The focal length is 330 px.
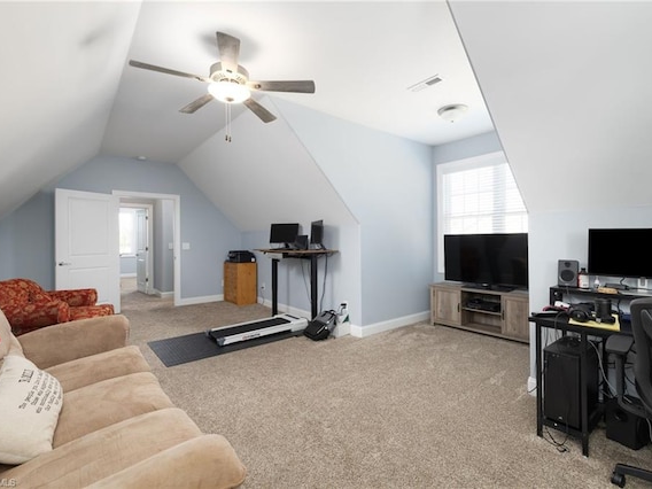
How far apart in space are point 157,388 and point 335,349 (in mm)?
2289

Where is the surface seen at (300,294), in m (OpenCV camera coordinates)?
(-0.41, 0.81, 5.42)

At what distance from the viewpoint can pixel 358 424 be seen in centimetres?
227

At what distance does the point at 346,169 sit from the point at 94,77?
2530mm

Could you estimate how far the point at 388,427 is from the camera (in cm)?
222

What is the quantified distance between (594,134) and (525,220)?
2325 millimetres

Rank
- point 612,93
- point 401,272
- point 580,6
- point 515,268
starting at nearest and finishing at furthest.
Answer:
1. point 580,6
2. point 612,93
3. point 515,268
4. point 401,272

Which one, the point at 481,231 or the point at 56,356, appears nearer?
the point at 56,356

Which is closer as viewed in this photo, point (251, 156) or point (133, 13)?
point (133, 13)

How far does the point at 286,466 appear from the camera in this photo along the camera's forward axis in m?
1.87

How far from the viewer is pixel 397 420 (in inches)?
90.5

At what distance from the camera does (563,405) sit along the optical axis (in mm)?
2029

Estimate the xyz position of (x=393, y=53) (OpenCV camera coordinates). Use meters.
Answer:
(0.51, -1.44, 2.50)

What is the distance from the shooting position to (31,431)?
1233mm

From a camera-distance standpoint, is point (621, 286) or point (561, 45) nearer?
point (561, 45)

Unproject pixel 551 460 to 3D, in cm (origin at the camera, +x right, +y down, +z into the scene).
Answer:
(129, 123, 186)

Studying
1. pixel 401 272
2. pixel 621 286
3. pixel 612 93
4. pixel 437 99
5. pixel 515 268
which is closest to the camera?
pixel 612 93

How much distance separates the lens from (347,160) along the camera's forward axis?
4065 mm

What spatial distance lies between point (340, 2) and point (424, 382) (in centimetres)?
290

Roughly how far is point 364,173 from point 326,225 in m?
0.95

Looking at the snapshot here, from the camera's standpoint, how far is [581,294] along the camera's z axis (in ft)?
7.83

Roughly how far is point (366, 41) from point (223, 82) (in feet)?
3.52

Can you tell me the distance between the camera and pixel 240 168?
507 cm
